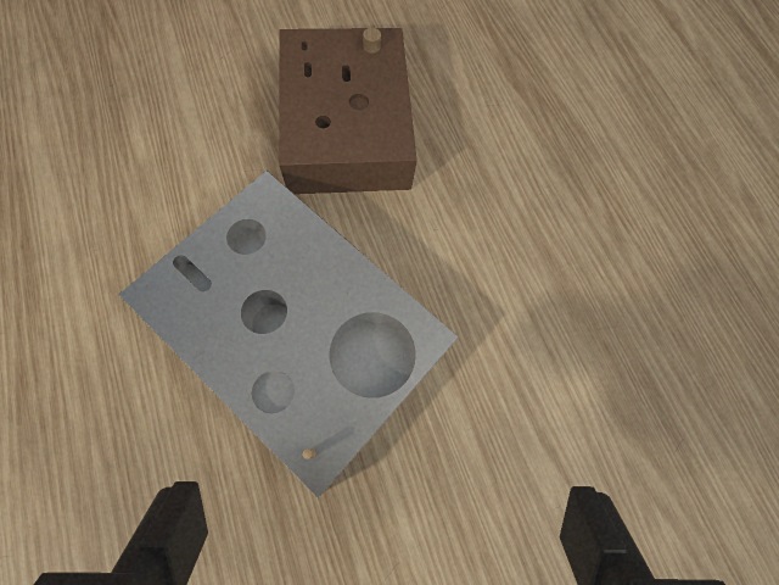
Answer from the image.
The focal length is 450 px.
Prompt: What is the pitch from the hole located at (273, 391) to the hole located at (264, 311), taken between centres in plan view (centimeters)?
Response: About 4.3cm

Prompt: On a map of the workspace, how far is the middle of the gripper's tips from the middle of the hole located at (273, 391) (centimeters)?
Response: About 6.8cm

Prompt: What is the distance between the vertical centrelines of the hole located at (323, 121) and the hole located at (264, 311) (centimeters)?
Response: About 12.5cm

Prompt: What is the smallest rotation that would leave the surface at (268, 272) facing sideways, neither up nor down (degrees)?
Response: About 90°

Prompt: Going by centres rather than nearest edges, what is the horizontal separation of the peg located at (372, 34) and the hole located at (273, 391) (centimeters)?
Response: About 23.1cm

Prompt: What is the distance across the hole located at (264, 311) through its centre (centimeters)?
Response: About 2.5cm

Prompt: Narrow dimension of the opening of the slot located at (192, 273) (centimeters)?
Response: About 0.8cm

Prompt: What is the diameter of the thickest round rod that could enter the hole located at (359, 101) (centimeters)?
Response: About 1.3cm

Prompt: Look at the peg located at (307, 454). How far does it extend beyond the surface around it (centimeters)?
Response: About 1.8cm

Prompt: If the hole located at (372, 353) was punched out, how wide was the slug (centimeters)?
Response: About 4.6cm

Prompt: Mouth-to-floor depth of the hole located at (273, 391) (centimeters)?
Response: About 0.6cm

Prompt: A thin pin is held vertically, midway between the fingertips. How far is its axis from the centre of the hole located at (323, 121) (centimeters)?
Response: About 21.0cm

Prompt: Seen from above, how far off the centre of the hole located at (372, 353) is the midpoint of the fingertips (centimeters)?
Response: About 6.3cm

